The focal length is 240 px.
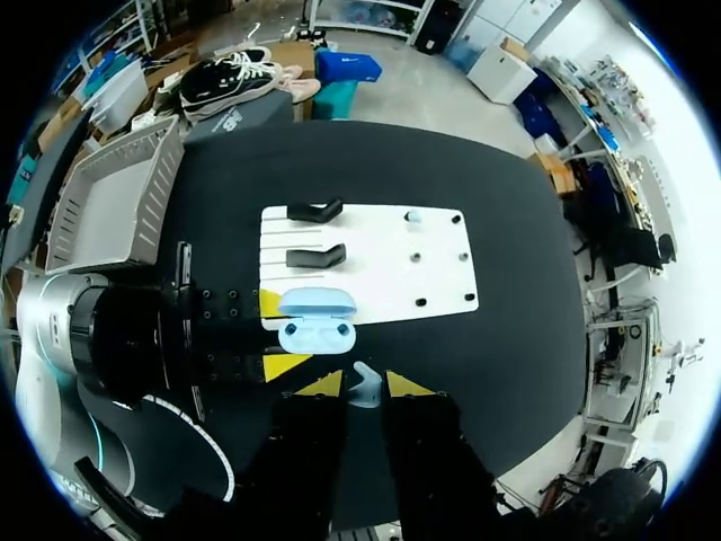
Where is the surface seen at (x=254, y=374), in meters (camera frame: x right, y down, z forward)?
(-0.074, 0.061, 0.138)

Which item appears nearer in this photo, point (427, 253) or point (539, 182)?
point (427, 253)

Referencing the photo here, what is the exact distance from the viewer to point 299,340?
0.468ft

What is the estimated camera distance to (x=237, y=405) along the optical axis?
0.244 meters

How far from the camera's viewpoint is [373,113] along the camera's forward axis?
4.316 feet

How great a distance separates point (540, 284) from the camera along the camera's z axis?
0.377 metres

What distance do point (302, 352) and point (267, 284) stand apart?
0.158 m

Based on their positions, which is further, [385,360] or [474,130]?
[474,130]

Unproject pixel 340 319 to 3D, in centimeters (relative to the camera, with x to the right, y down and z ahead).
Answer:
(-1.6, 2.3, 15.0)

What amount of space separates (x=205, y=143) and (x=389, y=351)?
0.454m

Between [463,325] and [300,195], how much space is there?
299 mm

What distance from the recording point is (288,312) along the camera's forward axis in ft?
0.468

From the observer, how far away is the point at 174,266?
0.254 meters

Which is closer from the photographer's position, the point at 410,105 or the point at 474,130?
the point at 410,105

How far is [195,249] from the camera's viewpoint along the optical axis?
265 mm

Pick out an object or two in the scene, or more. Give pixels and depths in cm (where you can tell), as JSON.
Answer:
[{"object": "pale earbud", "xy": [363, 387]}, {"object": "open case", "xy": [316, 320], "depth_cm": 14.7}]

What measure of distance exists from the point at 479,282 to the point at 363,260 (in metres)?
0.187

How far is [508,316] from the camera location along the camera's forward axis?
346 mm
